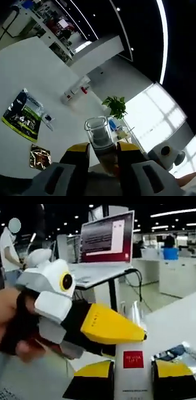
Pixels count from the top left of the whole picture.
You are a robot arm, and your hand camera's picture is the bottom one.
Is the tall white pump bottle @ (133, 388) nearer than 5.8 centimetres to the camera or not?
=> Nope
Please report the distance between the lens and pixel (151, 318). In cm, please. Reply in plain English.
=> 55.5 centimetres.
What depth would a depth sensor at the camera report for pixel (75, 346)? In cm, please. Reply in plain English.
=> 18.2 centimetres or so.
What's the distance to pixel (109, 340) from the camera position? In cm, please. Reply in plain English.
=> 11.8 centimetres or so.
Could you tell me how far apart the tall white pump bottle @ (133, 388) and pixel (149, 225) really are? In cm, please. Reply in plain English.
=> Just about 567.9 centimetres.
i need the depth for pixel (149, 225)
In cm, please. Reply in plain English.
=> Roughly 474.4 centimetres from the viewpoint.
